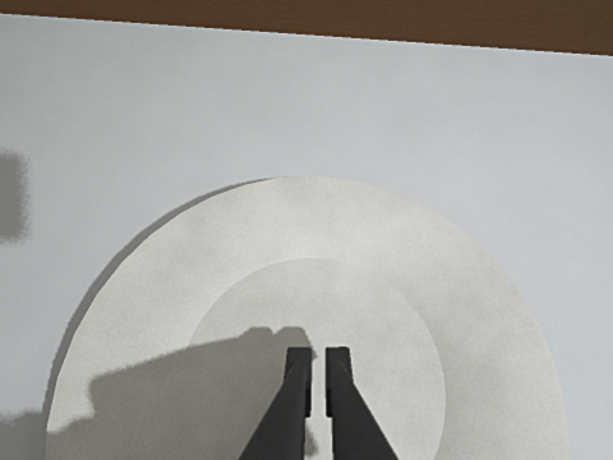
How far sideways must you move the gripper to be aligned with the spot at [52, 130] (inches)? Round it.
Something like 6 in left.
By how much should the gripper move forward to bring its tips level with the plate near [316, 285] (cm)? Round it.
4 cm ahead.
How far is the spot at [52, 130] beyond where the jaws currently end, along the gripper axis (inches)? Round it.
5 in more.
